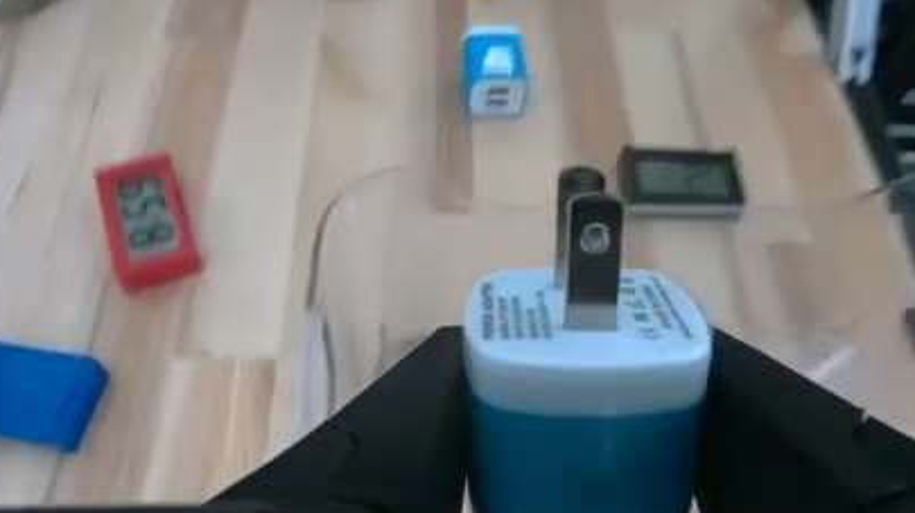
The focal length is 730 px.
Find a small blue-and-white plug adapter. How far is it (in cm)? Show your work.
Position in the image: (586, 333)
Opposite edges: (471, 388), (705, 378)
Span in the image = √((705 − 471)² + (388 − 378)²) = 234 px
Physical span ≈ 2.7 cm
Depth = focal length × physical span ÷ span in the image = 730 × 2.7 ÷ 234 = 8.4 cm
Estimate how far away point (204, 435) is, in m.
0.30
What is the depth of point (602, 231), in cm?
8.8
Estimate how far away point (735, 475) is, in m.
0.08
